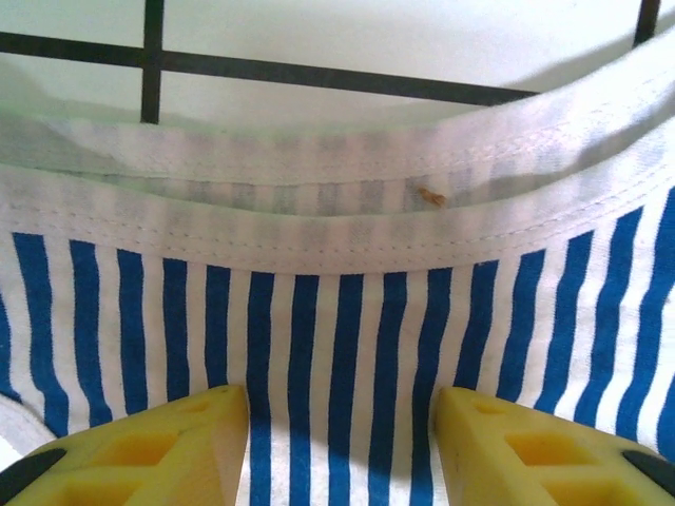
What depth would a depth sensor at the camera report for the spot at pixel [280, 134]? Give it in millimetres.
Estimated at 88 mm.

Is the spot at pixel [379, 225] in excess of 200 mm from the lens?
No.

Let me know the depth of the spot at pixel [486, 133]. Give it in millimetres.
That's 87 mm.

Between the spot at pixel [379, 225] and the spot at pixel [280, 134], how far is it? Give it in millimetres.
Roughly 28 mm.

